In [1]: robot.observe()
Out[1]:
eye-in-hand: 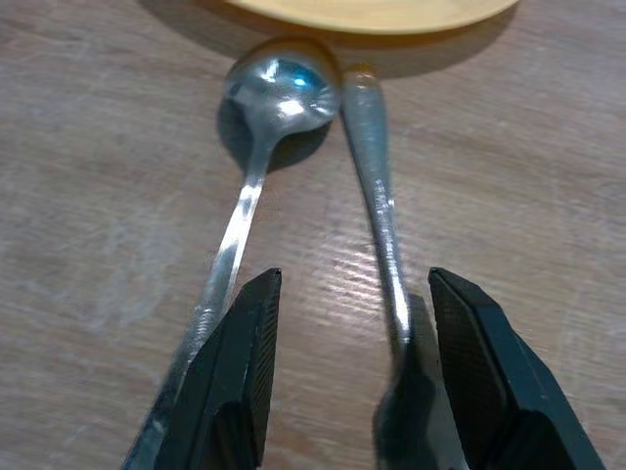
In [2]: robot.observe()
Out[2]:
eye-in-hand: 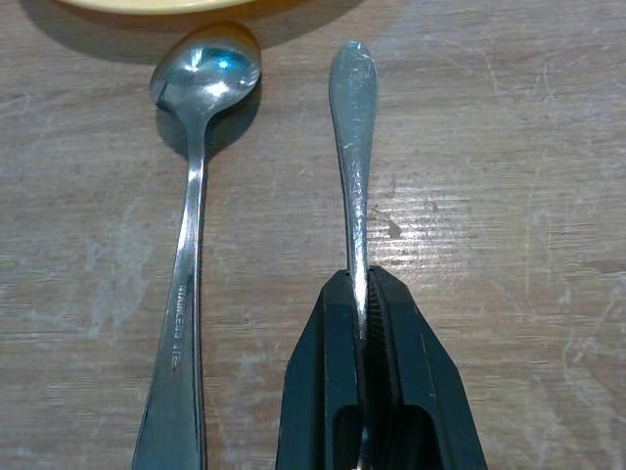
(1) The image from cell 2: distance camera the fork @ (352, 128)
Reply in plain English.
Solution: From the lens, the fork @ (352, 128) is about 13.0 cm away.
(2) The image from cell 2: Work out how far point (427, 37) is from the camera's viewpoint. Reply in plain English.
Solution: The distance from the camera to point (427, 37) is 15.3 cm.
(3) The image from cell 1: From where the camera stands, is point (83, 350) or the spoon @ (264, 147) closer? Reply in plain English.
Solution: Of point (83, 350) and the spoon @ (264, 147), the camera is closer to point (83, 350).
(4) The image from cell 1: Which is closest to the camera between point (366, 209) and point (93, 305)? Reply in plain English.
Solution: Looking at point (366, 209) and point (93, 305), what sits nearer the lens is point (93, 305).
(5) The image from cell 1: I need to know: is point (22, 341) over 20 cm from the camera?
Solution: No
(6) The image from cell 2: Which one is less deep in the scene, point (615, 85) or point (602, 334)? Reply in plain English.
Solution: Comparing point (615, 85) with point (602, 334), the nearer to the camera is point (602, 334).
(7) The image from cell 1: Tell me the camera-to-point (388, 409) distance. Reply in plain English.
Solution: The estimated depth of point (388, 409) from the camera is 10.5 cm.
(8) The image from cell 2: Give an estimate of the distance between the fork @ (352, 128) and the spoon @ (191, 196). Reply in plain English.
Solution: In the real scene, the fork @ (352, 128) and the spoon @ (191, 196) are separated by 5.8 cm, point to point.
